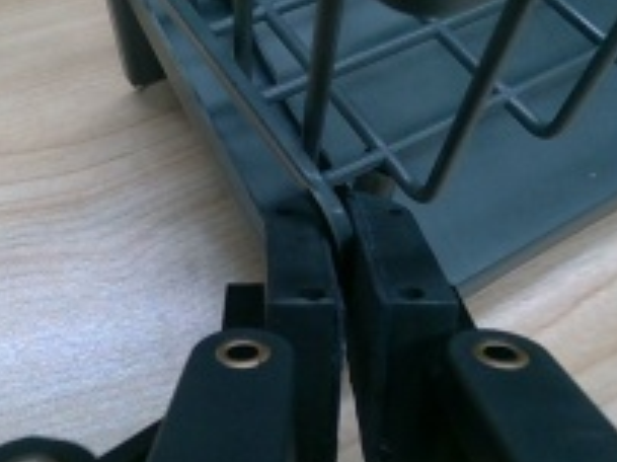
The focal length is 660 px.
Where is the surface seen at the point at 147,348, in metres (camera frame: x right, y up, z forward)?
(-0.035, -0.025, 0.140)

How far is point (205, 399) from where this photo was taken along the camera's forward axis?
6.3 cm

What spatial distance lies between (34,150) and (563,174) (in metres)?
0.127

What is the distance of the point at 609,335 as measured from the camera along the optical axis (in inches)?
6.09

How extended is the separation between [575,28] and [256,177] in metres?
0.106

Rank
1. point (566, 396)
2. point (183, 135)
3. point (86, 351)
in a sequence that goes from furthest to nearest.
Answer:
point (183, 135) → point (86, 351) → point (566, 396)

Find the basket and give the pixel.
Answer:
(472, 77)

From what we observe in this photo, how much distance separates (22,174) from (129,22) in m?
0.046

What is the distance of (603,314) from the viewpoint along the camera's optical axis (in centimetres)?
15.7

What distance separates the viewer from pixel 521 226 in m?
0.145

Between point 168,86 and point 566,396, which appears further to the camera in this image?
point 168,86

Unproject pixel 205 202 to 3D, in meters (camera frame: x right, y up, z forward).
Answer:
(-0.025, 0.007, 0.158)

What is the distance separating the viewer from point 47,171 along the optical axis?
0.515ft

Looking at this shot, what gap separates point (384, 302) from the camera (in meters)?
0.077

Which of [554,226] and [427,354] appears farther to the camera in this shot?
[554,226]

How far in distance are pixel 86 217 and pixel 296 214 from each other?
0.232ft

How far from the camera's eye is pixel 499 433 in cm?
6.1

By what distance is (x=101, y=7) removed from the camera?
0.185 m
